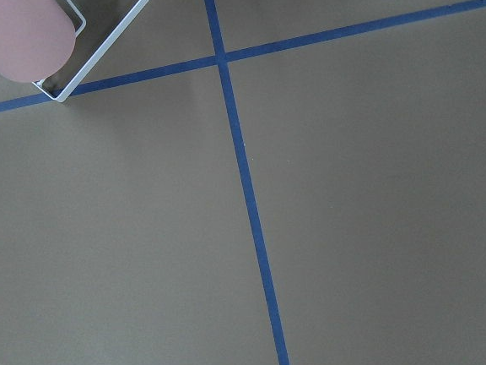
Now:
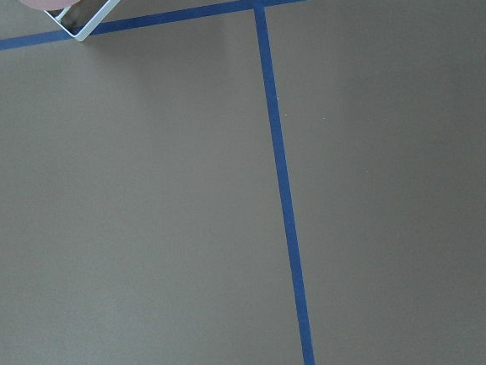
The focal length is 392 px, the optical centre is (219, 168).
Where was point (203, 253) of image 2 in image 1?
[184, 293]
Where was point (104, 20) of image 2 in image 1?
[81, 82]
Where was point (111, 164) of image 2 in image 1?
[94, 213]
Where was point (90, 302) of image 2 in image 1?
[79, 346]
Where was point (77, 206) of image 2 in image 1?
[63, 255]
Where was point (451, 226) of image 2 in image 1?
[415, 255]
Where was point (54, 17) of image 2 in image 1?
[35, 83]
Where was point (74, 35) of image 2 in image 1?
[55, 97]
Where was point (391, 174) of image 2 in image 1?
[354, 208]
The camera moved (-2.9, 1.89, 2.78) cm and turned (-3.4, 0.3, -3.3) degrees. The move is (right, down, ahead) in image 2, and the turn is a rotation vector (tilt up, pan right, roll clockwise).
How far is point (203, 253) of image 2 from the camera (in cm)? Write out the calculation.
Same point in image 1: (184, 293)
Lens distortion: small
Without the rotation = (184, 293) rotated by (3.4, -0.3, 3.3) degrees = (176, 266)
Disparity in x = 176 - 203 = -27 px
Pixels from centre = 176 - 219 = -43 px
Depth = (focal length * move right - pixels from centre * move ahead) / disparity = (392 * (-2.9) - (-43) * 2.78) / (-27) = (-1136.8 - (-119.54)) / (-27) = -1017.26 / (-27) = 37.7 cm
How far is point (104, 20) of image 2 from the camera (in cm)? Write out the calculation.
Same point in image 1: (81, 82)
Lens distortion: small
Without the rotation = (81, 82) rotated by (3.4, -0.3, 3.3) degrees = (82, 49)
Disparity in y = 49 - 20 = 29 px
Pixels from centre = 49 - 168 = -119 px
Depth = (focal length * move down - pixels from centre * move ahead) / disparity = (392 * 1.89 - (-119) * 2.78) / 29 = (740.88 - (-330.82)) / 29 = 1071.7 / 29 = 37.0 cm
